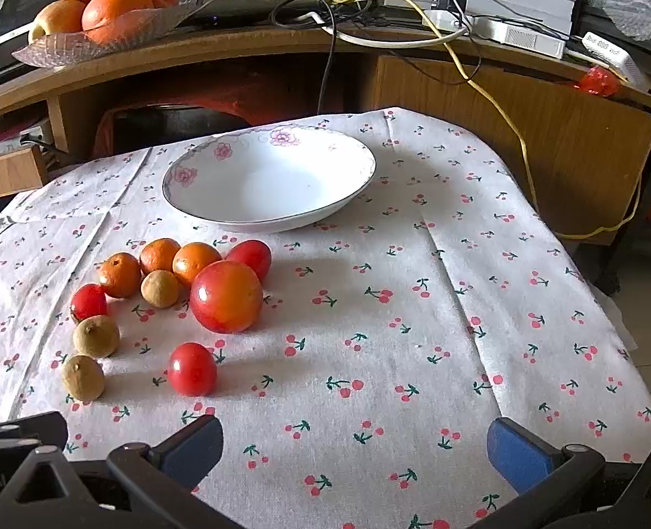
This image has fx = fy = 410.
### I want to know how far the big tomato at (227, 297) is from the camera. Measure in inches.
8.6

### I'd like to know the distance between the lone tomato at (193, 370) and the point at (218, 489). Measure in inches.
2.4

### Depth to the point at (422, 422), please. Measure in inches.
7.5

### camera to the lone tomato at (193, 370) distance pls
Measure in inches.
7.7

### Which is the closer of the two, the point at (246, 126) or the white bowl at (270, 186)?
white bowl at (270, 186)

